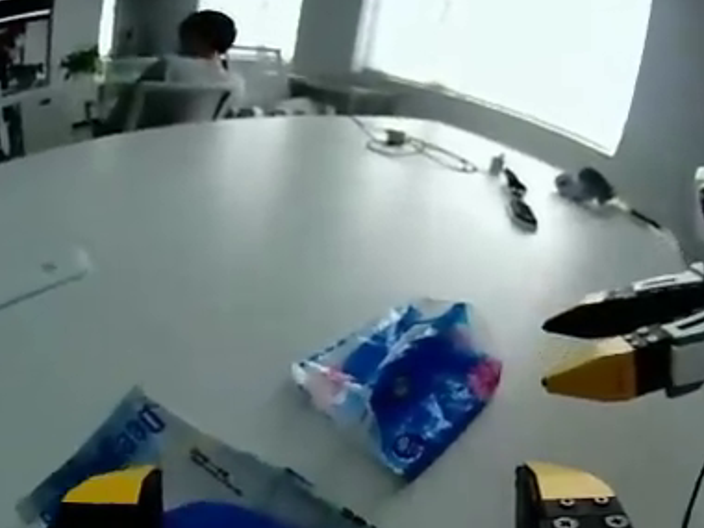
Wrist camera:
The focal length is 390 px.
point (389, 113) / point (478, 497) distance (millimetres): 2332
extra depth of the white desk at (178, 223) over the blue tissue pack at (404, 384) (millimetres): 180
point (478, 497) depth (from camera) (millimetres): 193
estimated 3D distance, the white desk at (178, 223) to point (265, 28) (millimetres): 3244
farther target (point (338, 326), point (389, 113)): point (389, 113)
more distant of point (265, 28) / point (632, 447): point (265, 28)
